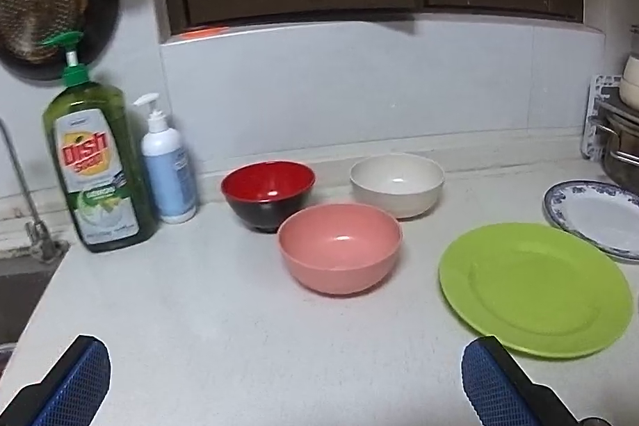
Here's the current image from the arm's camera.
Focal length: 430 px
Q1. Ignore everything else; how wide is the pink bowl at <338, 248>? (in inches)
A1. Something like 4.9 inches.

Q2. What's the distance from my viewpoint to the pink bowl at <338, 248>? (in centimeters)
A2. It's roughly 48.1 centimeters from the lens.

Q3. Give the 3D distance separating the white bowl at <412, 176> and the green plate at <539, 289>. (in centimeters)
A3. About 26.1 centimeters, straight-line.

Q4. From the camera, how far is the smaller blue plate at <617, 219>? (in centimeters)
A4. Maybe 48.5 centimeters.

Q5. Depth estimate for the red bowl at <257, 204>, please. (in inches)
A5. Looks like 19.8 inches.

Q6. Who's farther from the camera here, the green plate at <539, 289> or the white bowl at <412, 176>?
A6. My answer is the white bowl.

